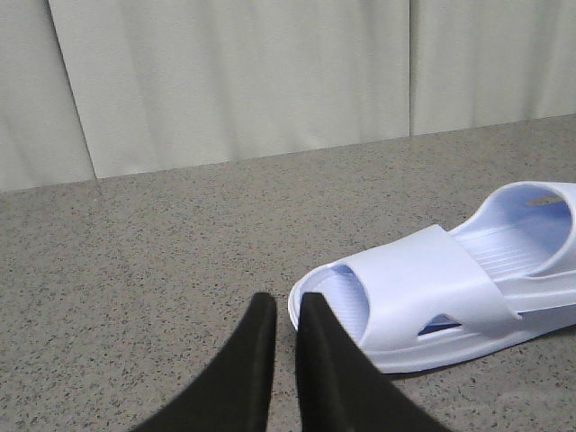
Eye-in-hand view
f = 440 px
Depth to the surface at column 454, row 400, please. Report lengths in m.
about 0.268 m

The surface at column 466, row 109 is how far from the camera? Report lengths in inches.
about 25.1 in

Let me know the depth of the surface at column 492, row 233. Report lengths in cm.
about 34.7 cm

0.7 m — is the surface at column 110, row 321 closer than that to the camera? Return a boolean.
true

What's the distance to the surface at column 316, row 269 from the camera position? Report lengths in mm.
about 328 mm

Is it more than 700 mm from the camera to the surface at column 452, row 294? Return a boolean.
false

